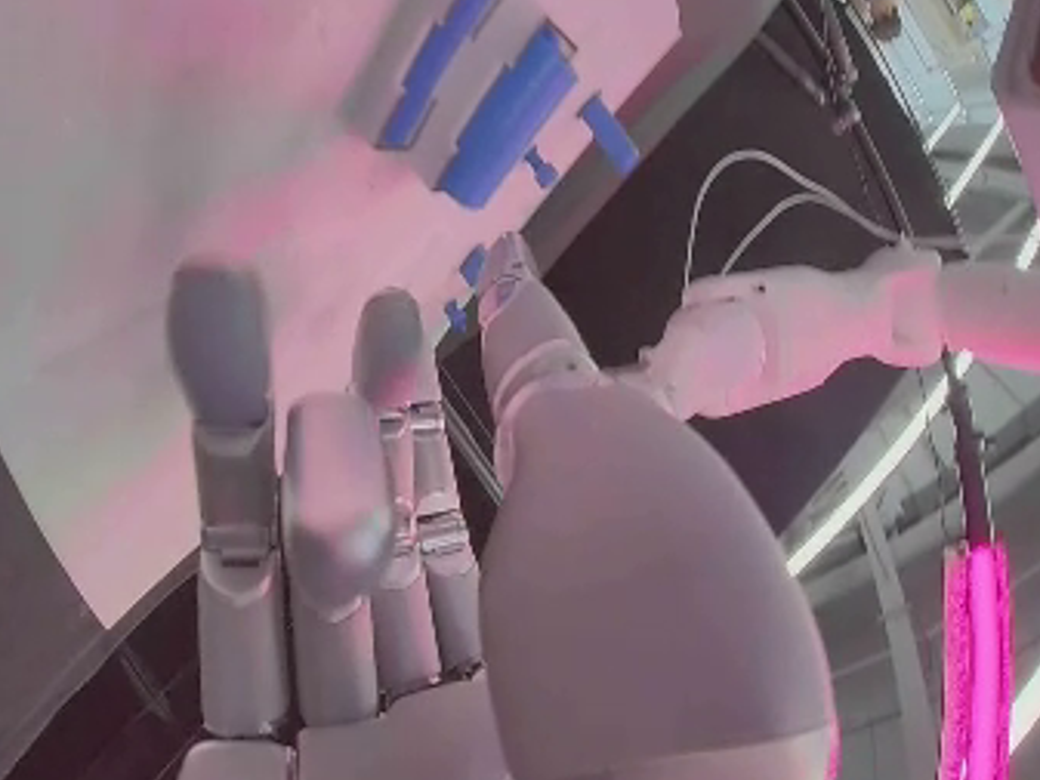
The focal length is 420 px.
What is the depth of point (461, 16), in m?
0.089
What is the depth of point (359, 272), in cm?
19.0
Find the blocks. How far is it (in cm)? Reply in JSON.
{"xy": [504, 109], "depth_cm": 12.9}
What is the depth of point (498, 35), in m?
0.106
